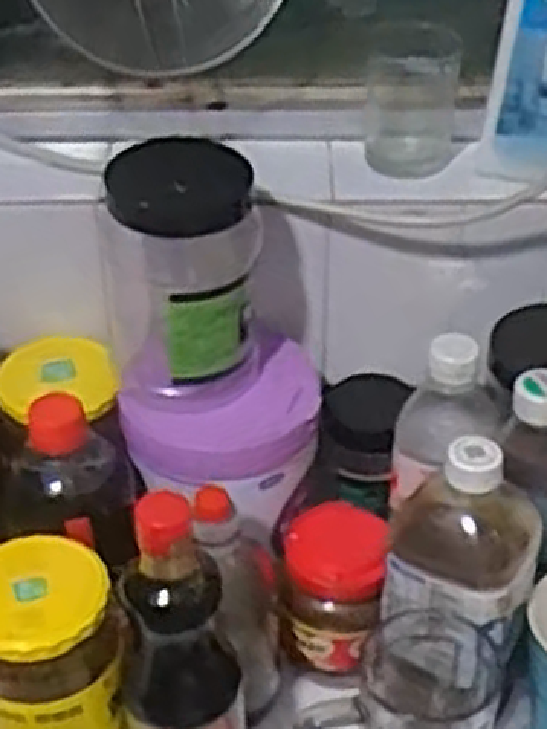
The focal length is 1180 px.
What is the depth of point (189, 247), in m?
0.684
